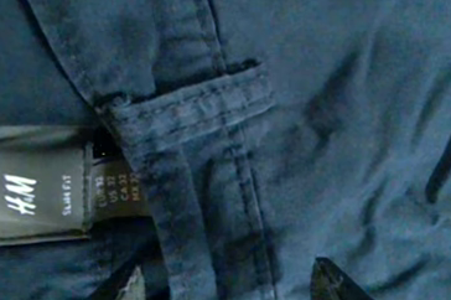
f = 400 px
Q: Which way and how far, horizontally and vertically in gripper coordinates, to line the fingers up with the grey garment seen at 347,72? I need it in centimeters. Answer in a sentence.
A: To center the grey garment seen at 347,72 on the tool axis, the gripper moves 3.7 centimeters right and 3.5 centimeters up.
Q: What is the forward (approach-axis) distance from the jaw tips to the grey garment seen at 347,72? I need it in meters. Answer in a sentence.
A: Counting only the direction the gripper points, the grey garment seen at 347,72 is ahead of the jaw tips by 0.052 meters.
